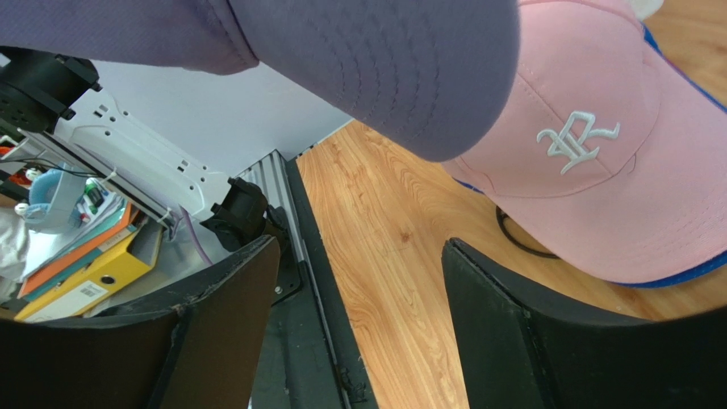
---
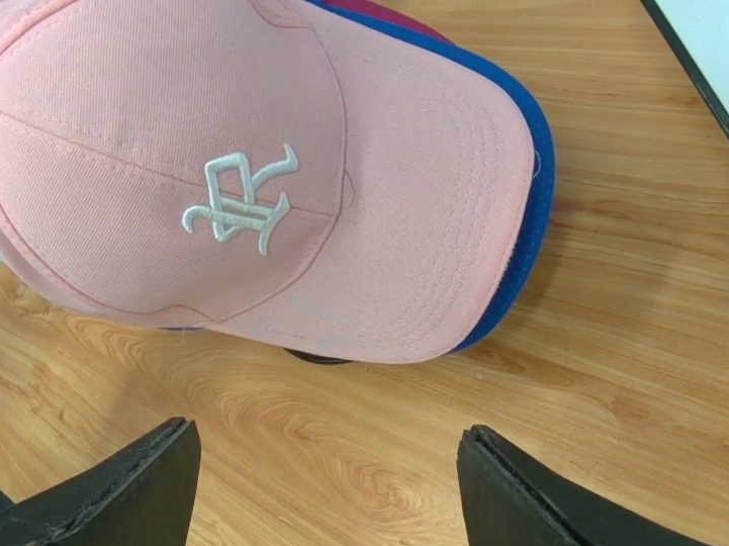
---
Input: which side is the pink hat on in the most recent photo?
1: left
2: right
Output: 1
